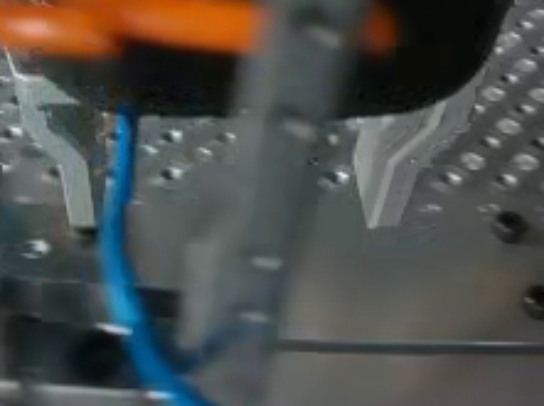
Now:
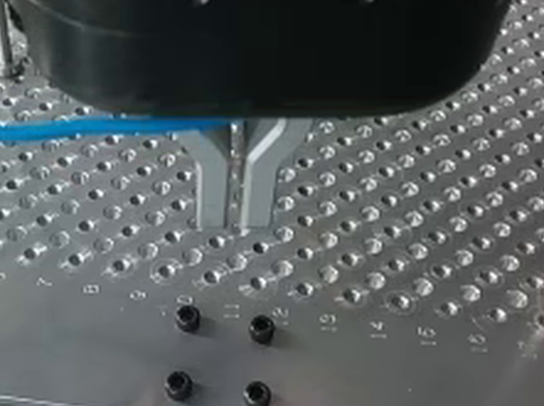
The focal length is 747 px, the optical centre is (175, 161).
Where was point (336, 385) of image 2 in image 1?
out of view
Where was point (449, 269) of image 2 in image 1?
out of view
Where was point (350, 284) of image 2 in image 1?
out of view
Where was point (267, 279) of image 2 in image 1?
out of view
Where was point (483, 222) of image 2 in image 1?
out of view
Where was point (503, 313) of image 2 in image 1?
out of view
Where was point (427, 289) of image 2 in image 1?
out of view
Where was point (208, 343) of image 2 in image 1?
[540, 252]
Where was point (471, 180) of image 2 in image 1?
out of view
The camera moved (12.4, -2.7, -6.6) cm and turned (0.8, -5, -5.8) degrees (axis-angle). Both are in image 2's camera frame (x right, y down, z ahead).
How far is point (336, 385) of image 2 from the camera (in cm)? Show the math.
In image 1: out of view, so can't triangulate
Depth by eye ≈ 28.9 cm
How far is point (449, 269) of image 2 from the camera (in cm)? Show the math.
In image 1: out of view, so can't triangulate
Depth by eye ≈ 33.4 cm
